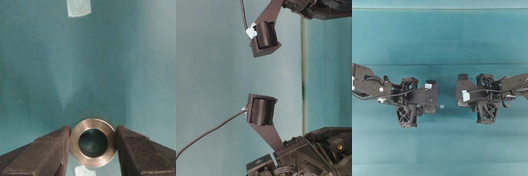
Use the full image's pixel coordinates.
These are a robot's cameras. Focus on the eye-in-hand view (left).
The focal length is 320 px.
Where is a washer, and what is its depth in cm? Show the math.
Location: (93, 142)
Edge pixels: (92, 118), (92, 167)
Apparent size = 167 - 118 = 49 px
Physical size ≈ 2.6 cm
Depth = focal length * physical size / apparent size = 320 * 2.6 / 49 = 17.0 cm
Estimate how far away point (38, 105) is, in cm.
16.6
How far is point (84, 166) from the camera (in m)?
0.172
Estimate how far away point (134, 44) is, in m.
0.162
